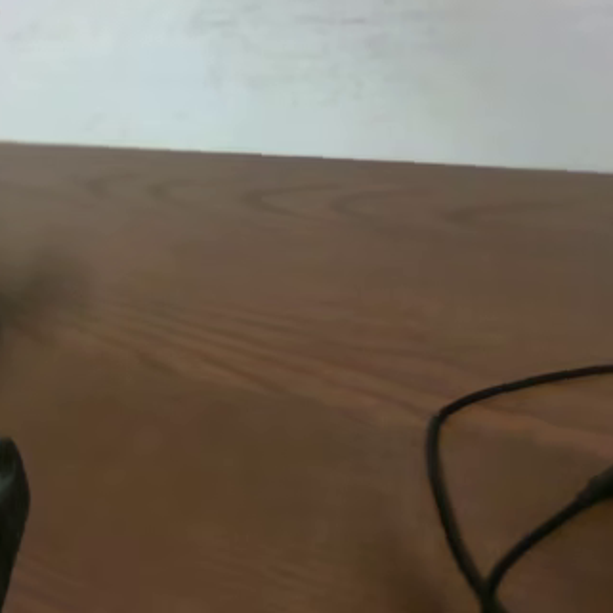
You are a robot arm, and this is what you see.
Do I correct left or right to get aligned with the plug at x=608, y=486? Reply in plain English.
In this image, the plug at x=608, y=486 sits on the gripper's right.
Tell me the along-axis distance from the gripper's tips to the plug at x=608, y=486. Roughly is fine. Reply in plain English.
The gripper's remaining advance to be level with the plug at x=608, y=486 is 15cm.
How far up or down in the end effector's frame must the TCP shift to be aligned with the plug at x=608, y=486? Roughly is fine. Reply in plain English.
In the gripper's frame, the vertical correction needed to align with the plug at x=608, y=486 is 14cm down.
